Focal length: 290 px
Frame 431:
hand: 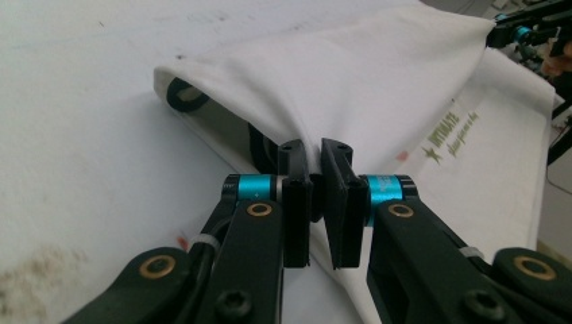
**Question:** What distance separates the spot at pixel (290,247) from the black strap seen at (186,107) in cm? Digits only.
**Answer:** 11.6

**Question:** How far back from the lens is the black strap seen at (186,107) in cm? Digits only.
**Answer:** 16.9

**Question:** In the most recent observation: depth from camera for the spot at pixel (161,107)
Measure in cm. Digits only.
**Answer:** 17.0

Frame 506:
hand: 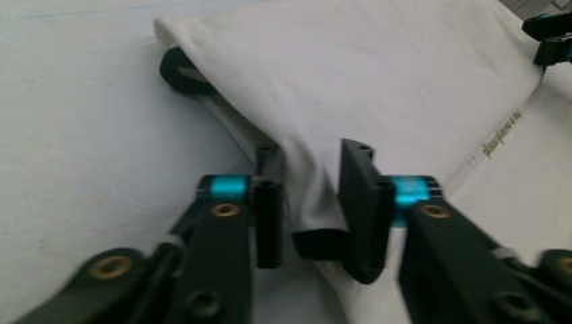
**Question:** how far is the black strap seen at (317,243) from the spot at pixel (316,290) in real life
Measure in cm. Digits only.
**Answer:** 3.0

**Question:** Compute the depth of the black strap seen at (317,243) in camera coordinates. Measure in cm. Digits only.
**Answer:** 9.3

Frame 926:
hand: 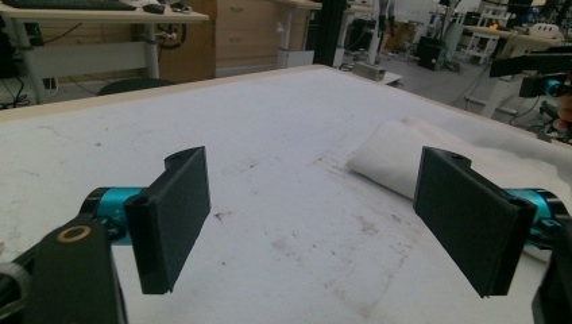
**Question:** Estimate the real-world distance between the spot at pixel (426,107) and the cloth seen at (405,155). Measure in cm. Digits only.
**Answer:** 30.7

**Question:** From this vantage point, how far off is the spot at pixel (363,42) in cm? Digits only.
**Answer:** 371.8

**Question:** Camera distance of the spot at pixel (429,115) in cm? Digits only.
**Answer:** 49.9

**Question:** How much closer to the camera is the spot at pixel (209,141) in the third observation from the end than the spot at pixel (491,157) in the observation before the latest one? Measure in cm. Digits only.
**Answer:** 4.0

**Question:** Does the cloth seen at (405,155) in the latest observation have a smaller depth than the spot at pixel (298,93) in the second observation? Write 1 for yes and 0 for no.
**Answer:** 0

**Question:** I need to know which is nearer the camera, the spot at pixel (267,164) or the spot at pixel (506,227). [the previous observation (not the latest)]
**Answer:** spot at pixel (267,164)

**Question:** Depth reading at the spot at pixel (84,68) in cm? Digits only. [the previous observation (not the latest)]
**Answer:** 12.5

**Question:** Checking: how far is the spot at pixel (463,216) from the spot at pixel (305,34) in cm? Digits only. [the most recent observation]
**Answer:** 333.6

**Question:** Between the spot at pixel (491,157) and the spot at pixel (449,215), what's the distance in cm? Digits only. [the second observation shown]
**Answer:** 16.8

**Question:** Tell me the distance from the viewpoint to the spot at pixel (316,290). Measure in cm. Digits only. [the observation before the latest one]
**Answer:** 11.2

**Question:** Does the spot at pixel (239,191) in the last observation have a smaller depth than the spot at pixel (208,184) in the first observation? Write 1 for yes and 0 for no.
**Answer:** 0

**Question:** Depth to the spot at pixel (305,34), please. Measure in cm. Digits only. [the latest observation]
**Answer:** 311.5

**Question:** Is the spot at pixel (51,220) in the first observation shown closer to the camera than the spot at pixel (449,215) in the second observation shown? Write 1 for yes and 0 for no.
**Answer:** 0

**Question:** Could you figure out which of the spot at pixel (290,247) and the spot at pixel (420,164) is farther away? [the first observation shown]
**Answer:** spot at pixel (420,164)

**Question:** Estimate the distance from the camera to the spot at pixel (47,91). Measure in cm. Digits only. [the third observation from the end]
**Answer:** 15.2

